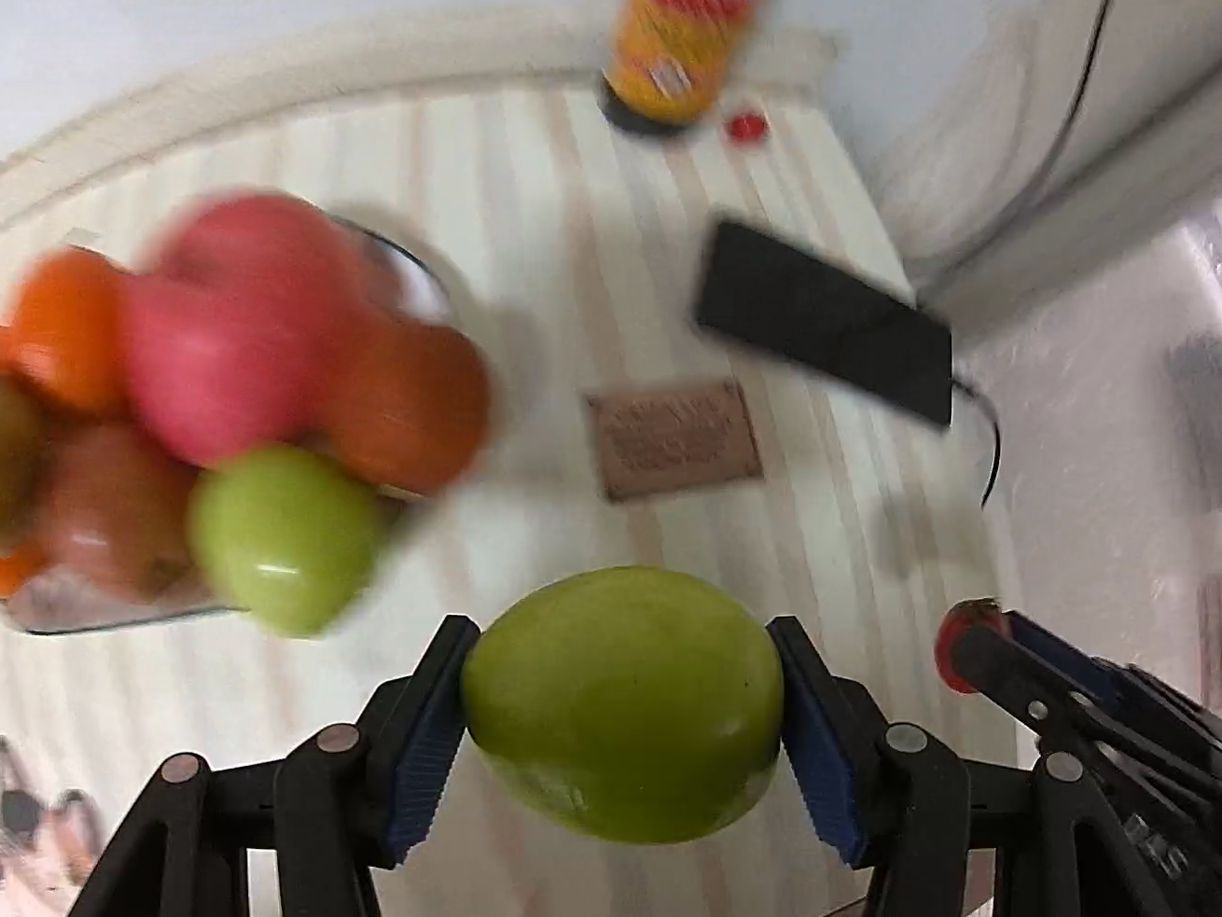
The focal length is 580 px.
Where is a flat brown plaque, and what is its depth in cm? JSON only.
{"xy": [675, 438], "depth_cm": 24.6}
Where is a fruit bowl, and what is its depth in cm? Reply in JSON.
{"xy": [419, 280], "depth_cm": 20.8}
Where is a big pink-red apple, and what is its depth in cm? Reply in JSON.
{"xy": [242, 336], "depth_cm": 13.7}
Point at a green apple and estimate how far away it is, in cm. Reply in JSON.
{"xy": [626, 704], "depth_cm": 7.9}
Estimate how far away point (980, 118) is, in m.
0.239
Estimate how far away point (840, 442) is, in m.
0.265
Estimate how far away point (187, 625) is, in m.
0.184
